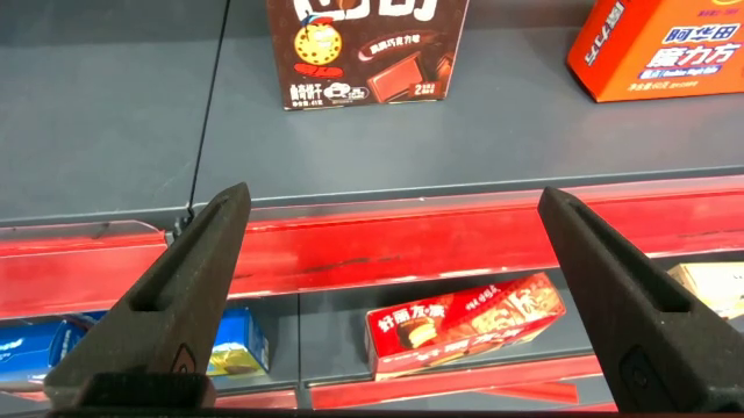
wondering how long the red box at 466,325 is
A rough figure will do.
approx. 241 millimetres

nearer the camera? the blue box at 233,341 or the chocolate box at 371,52
the chocolate box

Report the point-to-point distance between the red rail and the bright orange box at 663,47. A rough figure will do.
approx. 165 millimetres

